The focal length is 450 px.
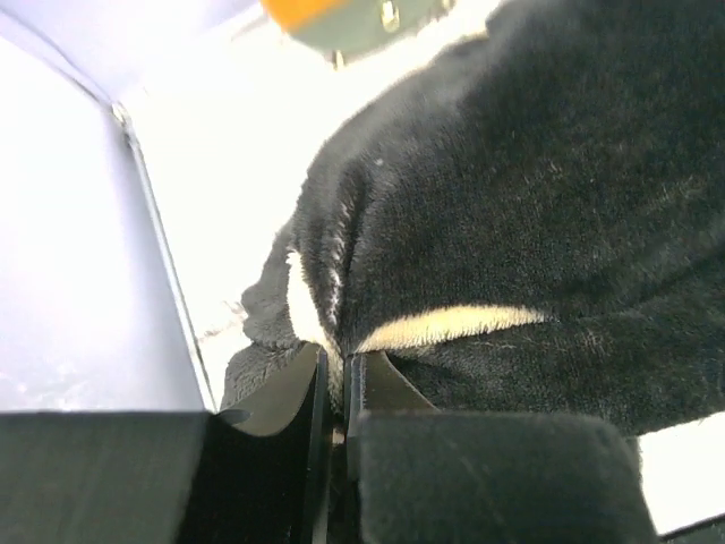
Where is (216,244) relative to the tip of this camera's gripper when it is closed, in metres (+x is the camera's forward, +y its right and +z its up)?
(0.404, -0.180, 0.061)

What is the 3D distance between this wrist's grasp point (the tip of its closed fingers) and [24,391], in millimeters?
345

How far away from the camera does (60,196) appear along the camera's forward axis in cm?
48.3

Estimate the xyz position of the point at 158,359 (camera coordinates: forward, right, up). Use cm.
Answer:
(50.7, -24.0, -9.4)

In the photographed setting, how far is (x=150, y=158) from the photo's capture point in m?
0.611

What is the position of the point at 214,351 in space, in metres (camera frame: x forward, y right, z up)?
(0.526, -0.180, -0.088)

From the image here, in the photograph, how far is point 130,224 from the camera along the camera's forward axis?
1.881ft

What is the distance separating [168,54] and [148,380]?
45.2cm

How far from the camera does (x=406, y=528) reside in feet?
0.093

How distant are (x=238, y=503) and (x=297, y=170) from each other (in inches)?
20.83

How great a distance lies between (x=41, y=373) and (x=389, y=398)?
40.8cm

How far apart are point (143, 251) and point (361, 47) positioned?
373 millimetres

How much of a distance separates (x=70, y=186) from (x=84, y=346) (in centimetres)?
19.8

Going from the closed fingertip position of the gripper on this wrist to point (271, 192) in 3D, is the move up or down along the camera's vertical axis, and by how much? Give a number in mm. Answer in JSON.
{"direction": "up", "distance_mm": 124}

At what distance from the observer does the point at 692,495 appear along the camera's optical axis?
0.373 metres

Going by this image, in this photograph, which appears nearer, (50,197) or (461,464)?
(461,464)

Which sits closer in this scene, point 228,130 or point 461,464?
point 461,464

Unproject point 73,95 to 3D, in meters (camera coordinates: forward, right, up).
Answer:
(0.585, -0.391, 0.243)

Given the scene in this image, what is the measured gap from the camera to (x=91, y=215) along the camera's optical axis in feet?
1.682

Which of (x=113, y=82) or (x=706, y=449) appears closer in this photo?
(x=706, y=449)

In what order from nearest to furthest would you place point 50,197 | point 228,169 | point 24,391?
point 24,391 < point 50,197 < point 228,169

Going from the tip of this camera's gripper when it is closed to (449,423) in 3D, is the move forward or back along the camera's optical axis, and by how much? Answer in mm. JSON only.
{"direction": "back", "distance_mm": 116}

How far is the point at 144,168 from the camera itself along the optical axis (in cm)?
62.0

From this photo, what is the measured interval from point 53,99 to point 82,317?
11.87 inches

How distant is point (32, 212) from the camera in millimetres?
439

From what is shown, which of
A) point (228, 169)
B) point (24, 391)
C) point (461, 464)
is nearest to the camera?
point (461, 464)

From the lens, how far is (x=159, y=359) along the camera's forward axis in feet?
1.671
